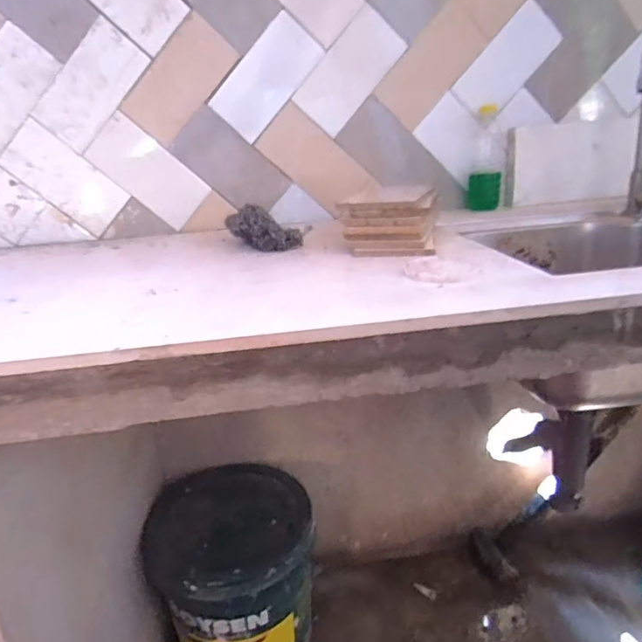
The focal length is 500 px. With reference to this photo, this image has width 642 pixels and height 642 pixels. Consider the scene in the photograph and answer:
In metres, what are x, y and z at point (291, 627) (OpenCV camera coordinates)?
(-0.055, 0.562, 0.928)

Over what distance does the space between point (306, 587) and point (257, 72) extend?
939 mm

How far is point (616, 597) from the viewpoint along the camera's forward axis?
1.15 metres

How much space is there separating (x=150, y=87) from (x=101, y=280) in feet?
1.34

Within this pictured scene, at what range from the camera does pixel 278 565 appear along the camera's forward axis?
0.85m

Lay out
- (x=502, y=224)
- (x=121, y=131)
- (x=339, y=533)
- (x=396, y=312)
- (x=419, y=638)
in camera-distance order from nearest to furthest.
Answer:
1. (x=396, y=312)
2. (x=121, y=131)
3. (x=502, y=224)
4. (x=419, y=638)
5. (x=339, y=533)

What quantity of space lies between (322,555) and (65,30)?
1.18m

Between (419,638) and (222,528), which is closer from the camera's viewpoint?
(222,528)

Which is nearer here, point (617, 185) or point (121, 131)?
point (121, 131)

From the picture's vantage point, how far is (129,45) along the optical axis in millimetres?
792

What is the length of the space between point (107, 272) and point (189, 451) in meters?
0.54

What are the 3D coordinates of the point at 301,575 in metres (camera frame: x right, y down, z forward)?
(-0.034, 0.441, 0.878)

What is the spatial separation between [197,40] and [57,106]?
0.835 feet

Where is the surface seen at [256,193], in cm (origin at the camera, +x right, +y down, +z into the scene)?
(-12.0, -23.7, 91.9)

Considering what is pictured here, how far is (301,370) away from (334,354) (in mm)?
32

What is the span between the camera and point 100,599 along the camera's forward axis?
2.375 feet

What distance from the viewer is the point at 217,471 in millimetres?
1091

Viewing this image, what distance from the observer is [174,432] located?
104.0 centimetres

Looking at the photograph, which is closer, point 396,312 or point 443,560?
point 396,312

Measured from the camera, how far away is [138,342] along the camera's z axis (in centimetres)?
40.1

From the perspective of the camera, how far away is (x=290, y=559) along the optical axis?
2.820 feet

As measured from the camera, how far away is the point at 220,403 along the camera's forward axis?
17.03 inches

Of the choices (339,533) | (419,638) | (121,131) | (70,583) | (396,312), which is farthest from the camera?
(339,533)
